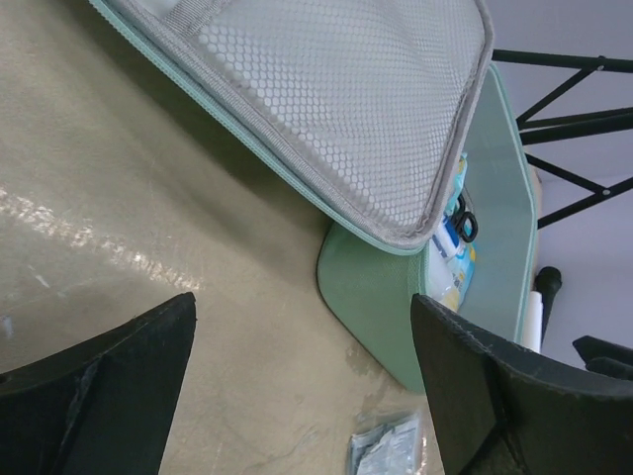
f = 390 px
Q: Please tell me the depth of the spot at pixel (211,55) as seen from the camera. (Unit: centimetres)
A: 15.2cm
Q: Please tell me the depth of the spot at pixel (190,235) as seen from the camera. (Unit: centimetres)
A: 20.0cm
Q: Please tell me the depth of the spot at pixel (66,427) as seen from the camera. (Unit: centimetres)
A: 7.3cm
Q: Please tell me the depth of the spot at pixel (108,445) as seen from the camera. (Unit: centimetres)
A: 8.7cm
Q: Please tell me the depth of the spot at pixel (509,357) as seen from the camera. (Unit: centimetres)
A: 8.5cm
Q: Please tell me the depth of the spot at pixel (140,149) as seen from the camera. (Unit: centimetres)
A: 18.1cm
